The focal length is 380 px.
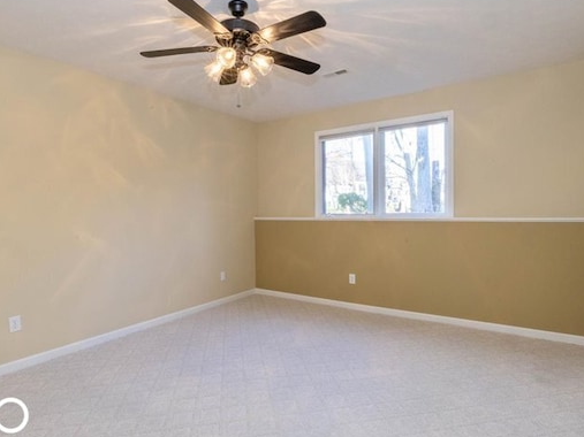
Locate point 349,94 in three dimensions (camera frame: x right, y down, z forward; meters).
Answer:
(0.63, -1.36, 4.13)

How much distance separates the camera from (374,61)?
3198mm

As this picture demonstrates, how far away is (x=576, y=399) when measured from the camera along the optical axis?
2445mm

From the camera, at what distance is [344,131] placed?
4596 millimetres

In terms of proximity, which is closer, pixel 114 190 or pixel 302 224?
pixel 114 190

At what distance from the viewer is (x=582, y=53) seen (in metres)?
3.13

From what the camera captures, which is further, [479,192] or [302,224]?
[302,224]

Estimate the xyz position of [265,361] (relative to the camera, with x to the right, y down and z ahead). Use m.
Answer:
(-0.21, 1.12, 3.02)

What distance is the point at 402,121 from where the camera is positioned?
419cm

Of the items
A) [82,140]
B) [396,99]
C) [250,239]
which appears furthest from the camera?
[250,239]

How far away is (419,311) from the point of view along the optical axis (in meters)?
4.14

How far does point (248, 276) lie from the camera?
522 centimetres

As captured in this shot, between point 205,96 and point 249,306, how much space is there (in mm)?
2535

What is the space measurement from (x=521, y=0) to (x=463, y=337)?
272 centimetres

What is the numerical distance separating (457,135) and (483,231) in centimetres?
100

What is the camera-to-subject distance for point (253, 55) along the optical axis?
215 centimetres

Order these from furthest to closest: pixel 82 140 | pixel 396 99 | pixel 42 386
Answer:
pixel 396 99
pixel 82 140
pixel 42 386

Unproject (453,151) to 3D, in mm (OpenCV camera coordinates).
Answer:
(1640, -694, 3913)

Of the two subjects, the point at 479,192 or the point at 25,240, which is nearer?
the point at 25,240

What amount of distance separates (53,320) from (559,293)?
434 cm

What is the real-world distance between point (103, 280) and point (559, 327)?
4.11 metres

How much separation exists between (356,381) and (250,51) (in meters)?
2.27

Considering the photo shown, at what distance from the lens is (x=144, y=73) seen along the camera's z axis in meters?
3.33
